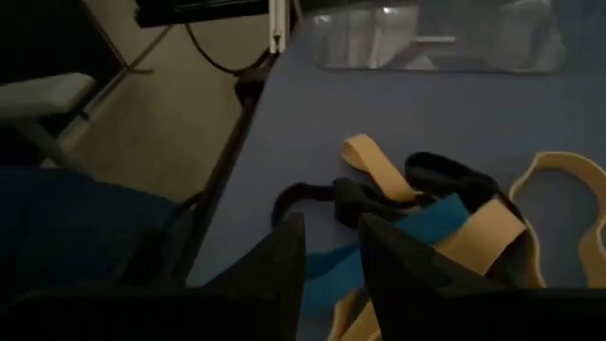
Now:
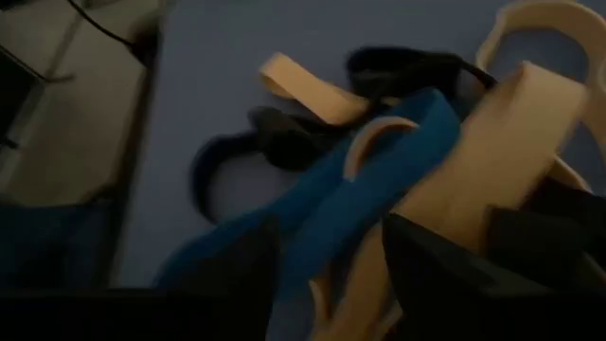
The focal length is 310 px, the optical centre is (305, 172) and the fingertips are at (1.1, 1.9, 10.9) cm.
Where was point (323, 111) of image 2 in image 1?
[386, 186]
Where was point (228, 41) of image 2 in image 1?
[320, 107]
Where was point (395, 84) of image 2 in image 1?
[442, 189]
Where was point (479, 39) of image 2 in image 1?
[516, 173]
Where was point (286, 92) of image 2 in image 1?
[362, 164]
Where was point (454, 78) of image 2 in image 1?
[487, 199]
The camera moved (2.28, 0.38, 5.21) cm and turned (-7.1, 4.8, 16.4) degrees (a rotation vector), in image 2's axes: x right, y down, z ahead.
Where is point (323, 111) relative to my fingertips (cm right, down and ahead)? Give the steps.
Same point in image 1: (386, 186)
Lens distortion: small
With the camera's turn undone = (386, 186) rotated by (7.1, -4.8, -16.4) degrees = (355, 129)
Shift in x = 355 - 323 = 32 px
Pixels from centre = 355 - 305 = 50 px
Depth = (focal length × move right - pixels from centre × move ahead) / shift = (310 × 2.28 - 50 × 5.21) / 32 = (706.8 - 260.5) / 32 = 446.3 / 32 = 13.9 cm
Right of the camera = (x - centre x) × depth / focal length = (323 - 305) × 13.9 / 310 = 0.8 cm
Down from the camera = (y - centre y) × depth / focal length = (111 - 172) × 13.9 / 310 = -2.7 cm
Offset = (right, down, depth) - fingertips = (0.8, -2.7, 13.9) - (1.1, 1.9, 10.9) = (-0.3, -4.6, 3.0) cm
Would the fingertips close on that exact spot? no
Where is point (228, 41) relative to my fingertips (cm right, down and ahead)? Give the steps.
Same point in image 1: (320, 107)
Lens distortion: small
With the camera's turn undone = (320, 107) rotated by (7.1, -4.8, -16.4) degrees = (269, 68)
Shift in x = 269 - 228 = 41 px
Pixels from centre = 269 - 305 = -36 px
Depth = (focal length × move right - pixels from centre × move ahead) / shift = (310 × 2.28 - (-36) × 5.21) / 41 = (706.8 - (-187.56)) / 41 = 894.36 / 41 = 21.8 cm
Right of the camera = (x - centre x) × depth / focal length = (228 - 305) × 21.8 / 310 = -5.4 cm
Down from the camera = (y - centre y) × depth / focal length = (41 - 172) × 21.8 / 310 = -9.2 cm
Offset = (right, down, depth) - fingertips = (-5.4, -9.2, 21.8) - (1.1, 1.9, 10.9) = (-6.5, -11.1, 10.9) cm
Would the fingertips close on that exact spot? no
